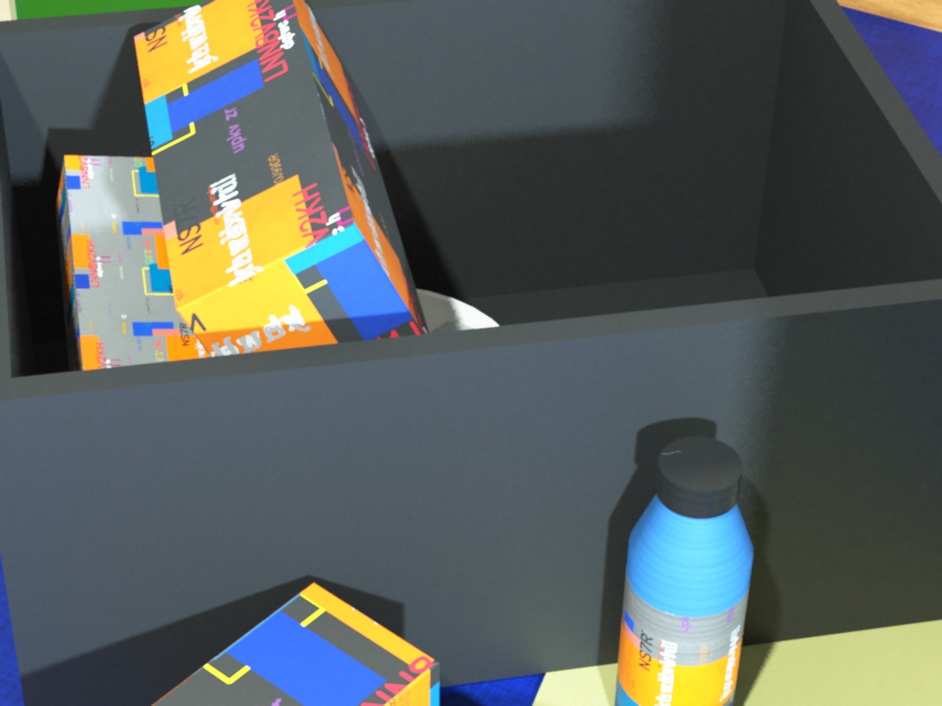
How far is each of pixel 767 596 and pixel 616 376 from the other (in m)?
0.14

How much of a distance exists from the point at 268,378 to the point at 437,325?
257 millimetres

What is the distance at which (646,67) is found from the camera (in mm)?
1008

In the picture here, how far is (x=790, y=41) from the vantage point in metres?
1.00

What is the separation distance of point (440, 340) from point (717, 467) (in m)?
0.11

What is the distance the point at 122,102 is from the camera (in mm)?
965

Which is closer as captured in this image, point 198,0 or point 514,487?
point 514,487

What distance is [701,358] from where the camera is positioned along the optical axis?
792 millimetres

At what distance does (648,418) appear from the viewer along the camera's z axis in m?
0.81

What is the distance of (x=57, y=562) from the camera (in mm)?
791

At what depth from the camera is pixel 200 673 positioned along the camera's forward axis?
30.48 inches

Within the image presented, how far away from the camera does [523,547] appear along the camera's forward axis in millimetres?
833

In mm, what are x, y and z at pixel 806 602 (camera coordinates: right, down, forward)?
(136, 101, 884)

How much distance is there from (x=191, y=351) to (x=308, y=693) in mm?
179

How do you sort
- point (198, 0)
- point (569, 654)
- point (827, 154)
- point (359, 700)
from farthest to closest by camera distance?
1. point (198, 0)
2. point (827, 154)
3. point (569, 654)
4. point (359, 700)

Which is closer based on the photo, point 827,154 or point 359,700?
point 359,700

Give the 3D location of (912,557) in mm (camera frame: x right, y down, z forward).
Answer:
(178, 82, 880)
